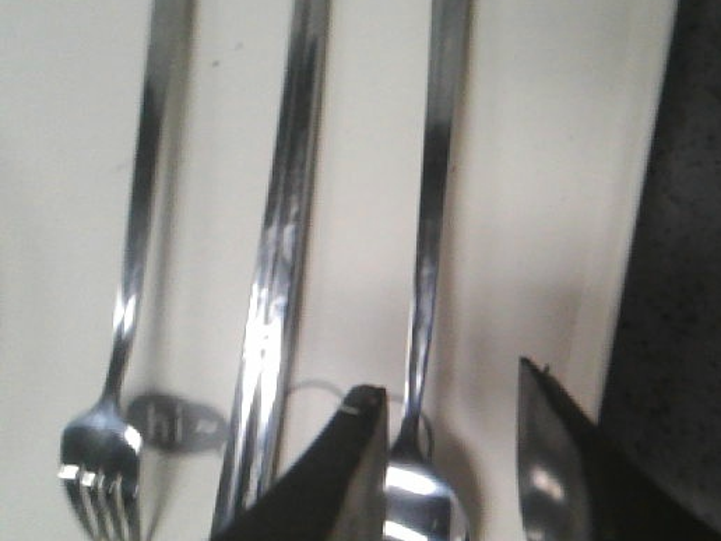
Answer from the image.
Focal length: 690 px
Which edge of the image, right or left, is the fork at <101, 446> closer to than the gripper is?
Left
Sorting the image centre and the fork at <101, 446> by x ascending, which comes first, the centre or the object?
The object
